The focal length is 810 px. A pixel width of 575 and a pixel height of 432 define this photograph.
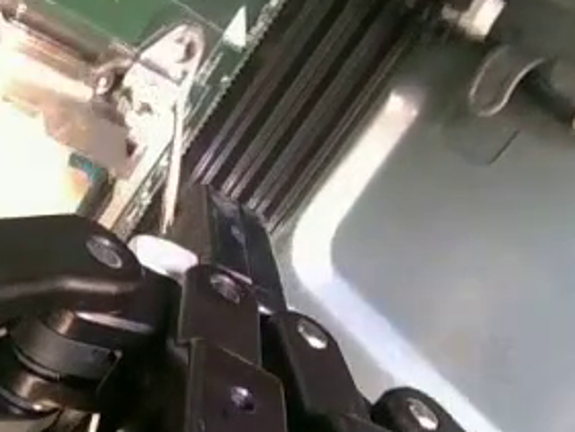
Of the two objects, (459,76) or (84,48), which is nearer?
(84,48)

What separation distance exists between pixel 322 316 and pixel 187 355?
0.361 feet

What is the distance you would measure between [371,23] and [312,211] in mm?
52

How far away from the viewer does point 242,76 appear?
17.1 cm

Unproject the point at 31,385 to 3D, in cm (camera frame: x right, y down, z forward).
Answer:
(-3.3, 2.2, 10.0)

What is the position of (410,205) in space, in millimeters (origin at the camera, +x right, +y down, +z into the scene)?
(29, -2, 201)

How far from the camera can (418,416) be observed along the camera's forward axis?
11.4 cm

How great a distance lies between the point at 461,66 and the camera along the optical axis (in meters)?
0.198

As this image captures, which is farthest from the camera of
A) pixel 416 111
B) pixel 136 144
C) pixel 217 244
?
pixel 416 111

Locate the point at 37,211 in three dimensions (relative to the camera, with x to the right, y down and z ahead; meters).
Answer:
(-0.048, -0.001, 0.151)

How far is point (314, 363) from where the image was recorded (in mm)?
114

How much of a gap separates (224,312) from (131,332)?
14 mm

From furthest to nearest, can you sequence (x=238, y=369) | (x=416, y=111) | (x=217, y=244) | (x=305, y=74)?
(x=416, y=111) → (x=305, y=74) → (x=217, y=244) → (x=238, y=369)

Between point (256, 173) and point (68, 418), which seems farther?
point (256, 173)

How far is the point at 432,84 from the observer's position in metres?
0.203

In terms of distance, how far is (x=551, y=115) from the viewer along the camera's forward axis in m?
0.186

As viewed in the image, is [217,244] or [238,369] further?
[217,244]

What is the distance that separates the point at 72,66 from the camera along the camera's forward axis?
14.2cm

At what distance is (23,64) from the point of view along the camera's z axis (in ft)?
0.442

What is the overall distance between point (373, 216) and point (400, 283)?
0.76 inches

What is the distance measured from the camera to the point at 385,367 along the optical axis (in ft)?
0.625

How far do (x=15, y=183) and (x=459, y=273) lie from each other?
0.101m
